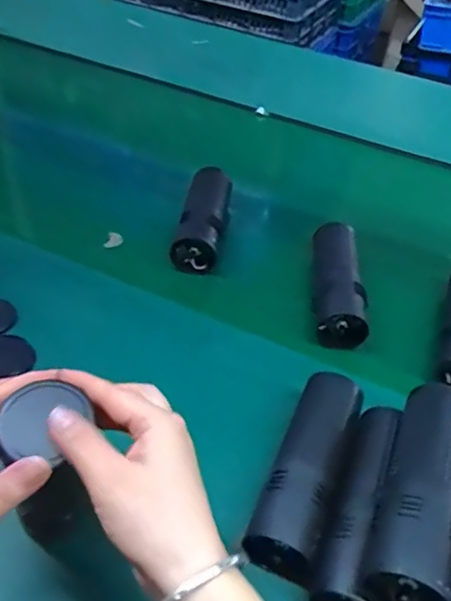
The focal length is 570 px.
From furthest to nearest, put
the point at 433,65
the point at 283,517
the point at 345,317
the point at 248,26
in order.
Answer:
the point at 433,65
the point at 248,26
the point at 345,317
the point at 283,517

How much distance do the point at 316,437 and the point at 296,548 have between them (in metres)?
0.091

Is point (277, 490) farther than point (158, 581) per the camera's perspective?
Yes

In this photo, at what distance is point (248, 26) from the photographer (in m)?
1.675

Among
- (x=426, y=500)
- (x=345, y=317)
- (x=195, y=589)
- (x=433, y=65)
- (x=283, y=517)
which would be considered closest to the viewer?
(x=195, y=589)

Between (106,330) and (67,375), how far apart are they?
72.7 cm

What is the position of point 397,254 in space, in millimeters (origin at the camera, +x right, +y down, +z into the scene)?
(646, -172, 2110)

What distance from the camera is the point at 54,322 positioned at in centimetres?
102.7

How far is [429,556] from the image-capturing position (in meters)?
0.352

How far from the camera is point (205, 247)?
0.669m

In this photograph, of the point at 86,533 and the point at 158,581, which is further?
the point at 86,533

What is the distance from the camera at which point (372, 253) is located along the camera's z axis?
83.98 inches

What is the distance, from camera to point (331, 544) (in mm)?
413

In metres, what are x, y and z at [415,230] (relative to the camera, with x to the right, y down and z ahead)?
(0.688, -0.253, 2.030)

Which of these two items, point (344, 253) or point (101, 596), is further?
point (344, 253)

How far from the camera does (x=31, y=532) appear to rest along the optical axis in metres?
0.426

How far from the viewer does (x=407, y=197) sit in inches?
76.98

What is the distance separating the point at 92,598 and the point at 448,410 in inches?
11.67

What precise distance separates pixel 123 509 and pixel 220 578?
58 millimetres

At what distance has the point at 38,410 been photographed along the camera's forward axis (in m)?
0.348

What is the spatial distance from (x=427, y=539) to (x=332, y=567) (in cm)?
7.3

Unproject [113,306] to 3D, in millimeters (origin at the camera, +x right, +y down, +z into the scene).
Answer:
(-204, 10, 1052)
